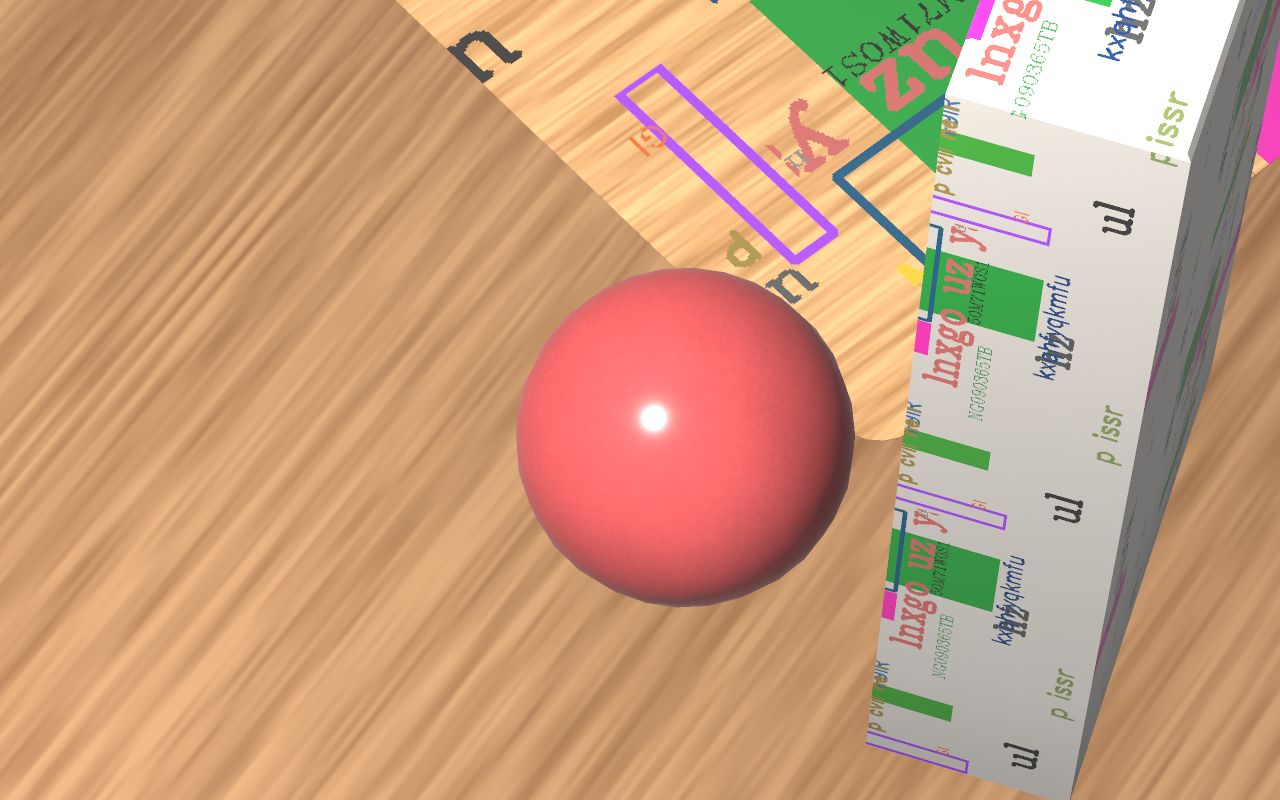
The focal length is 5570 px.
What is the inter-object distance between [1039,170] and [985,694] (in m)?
0.148

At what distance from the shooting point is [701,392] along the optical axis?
0.906 m

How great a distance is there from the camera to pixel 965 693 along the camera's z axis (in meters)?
0.910

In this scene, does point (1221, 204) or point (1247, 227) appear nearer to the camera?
point (1221, 204)

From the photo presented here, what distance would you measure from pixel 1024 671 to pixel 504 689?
9.5 centimetres

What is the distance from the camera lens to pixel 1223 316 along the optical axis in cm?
98.4

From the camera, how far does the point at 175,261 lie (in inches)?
38.76

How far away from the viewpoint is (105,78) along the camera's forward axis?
1.005m

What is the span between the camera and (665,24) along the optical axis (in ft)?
3.329

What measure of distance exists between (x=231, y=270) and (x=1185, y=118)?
0.257 metres

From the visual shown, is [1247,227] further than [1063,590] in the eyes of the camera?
Yes

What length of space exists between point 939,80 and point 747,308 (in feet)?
0.352

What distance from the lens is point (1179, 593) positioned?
95.3cm

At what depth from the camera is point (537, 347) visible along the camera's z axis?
977 mm

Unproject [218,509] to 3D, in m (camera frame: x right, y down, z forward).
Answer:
(-0.072, 0.019, 0.957)

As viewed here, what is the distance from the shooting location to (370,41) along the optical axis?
3.317 feet

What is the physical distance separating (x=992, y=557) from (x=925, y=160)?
0.144 meters

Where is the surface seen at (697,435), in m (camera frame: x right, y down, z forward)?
(0.009, 0.006, 0.906)

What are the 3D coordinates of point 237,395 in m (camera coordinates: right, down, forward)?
(-0.070, -0.001, 0.970)

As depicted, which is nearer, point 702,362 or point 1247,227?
point 702,362

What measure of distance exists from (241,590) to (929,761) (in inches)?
4.75
